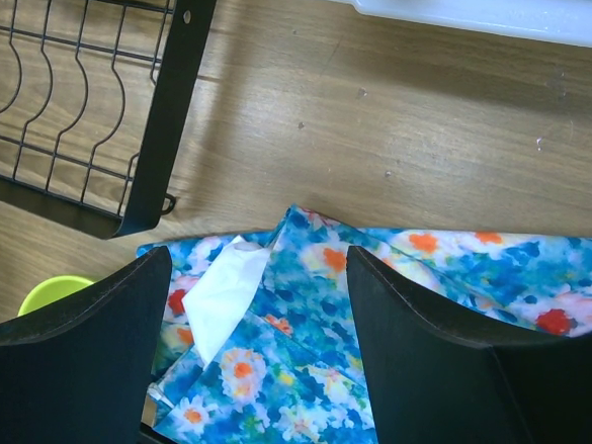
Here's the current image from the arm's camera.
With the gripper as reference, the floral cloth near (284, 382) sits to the right.
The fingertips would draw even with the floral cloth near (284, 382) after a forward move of 0.5 cm.
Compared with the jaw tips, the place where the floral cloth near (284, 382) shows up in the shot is lower.
